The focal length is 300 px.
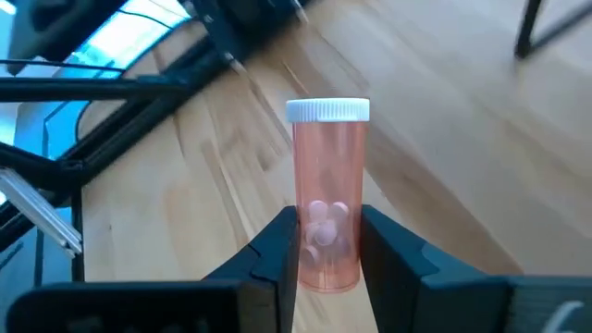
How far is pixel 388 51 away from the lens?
310mm

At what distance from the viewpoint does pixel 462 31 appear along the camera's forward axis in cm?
28.3

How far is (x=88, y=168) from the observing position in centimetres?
42.8

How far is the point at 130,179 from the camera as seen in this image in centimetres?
40.2

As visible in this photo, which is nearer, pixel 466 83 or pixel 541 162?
pixel 541 162

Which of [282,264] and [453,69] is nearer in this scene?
[282,264]

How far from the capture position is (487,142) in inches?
9.29

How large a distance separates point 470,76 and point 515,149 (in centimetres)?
7.8

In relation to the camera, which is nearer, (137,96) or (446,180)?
(446,180)

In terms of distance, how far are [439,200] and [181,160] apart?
0.30 m

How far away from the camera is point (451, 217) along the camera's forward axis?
0.740ft

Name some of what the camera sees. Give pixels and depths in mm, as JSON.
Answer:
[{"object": "pink bottle", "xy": [327, 199], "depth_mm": 95}]

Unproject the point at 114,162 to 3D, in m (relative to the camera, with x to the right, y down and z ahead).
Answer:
(-0.275, -0.007, 0.435)

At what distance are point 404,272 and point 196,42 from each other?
0.46m

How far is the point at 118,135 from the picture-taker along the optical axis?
430 mm

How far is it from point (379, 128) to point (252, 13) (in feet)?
0.76

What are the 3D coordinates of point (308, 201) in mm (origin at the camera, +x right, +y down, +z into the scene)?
(2, 11, 98)

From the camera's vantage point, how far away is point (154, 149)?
0.41m
